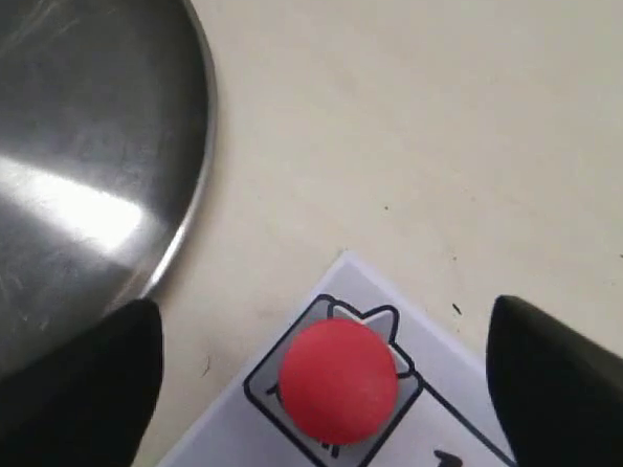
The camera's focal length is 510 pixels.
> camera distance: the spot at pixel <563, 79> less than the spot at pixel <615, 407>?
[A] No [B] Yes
A
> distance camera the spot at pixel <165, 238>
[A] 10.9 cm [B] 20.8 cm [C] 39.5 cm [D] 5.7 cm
B
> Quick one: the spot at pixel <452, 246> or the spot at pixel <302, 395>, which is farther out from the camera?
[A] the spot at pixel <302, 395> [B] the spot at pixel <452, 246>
B
